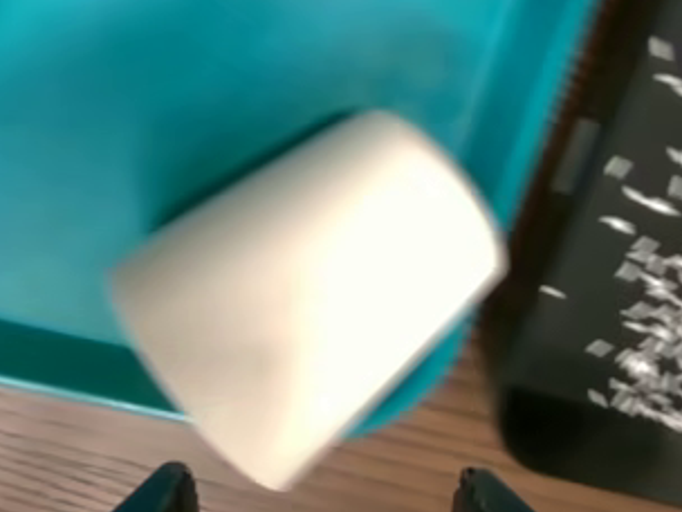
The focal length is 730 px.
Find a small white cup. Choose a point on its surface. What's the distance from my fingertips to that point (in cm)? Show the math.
Where the fingertips would meet: pixel (319, 505), depth ≈ 9.5 cm
Small white cup: pixel (295, 293), depth ≈ 16.9 cm
Ahead = object depth - fingertip depth = 16.9 - 9.5 = 7.4 cm
Right of the fingertips ≈ -0.6 cm
Down from the fingertips ≈ -2.2 cm
Total distance = √(ahead² + right² + down²) = √(7.4² + (-0.6)² + (-2.2)²) = 7.7 cm
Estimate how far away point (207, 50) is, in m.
0.210
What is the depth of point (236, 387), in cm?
16.8
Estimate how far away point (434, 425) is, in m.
0.258
